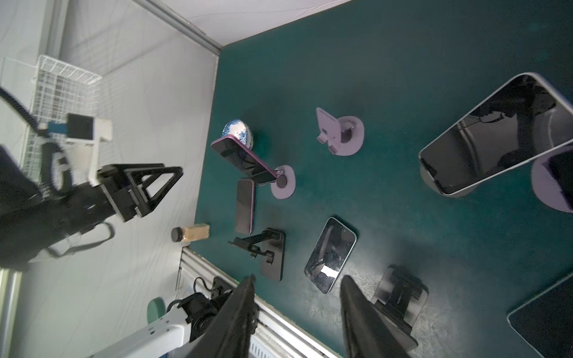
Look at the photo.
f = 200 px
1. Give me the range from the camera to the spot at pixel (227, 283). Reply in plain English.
Looking through the camera, the spot at pixel (227, 283) is about 60.3 centimetres away.
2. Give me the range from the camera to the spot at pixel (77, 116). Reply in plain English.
Looking through the camera, the spot at pixel (77, 116) is about 26.9 centimetres away.
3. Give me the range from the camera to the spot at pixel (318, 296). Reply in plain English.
Looking through the camera, the spot at pixel (318, 296) is about 44.8 centimetres away.
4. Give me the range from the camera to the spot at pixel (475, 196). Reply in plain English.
Looking through the camera, the spot at pixel (475, 196) is about 31.8 centimetres away.
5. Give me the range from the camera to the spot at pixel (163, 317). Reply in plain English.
Looking through the camera, the spot at pixel (163, 317) is about 43.8 centimetres away.
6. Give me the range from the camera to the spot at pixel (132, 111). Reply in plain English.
Looking through the camera, the spot at pixel (132, 111) is about 59.0 centimetres away.
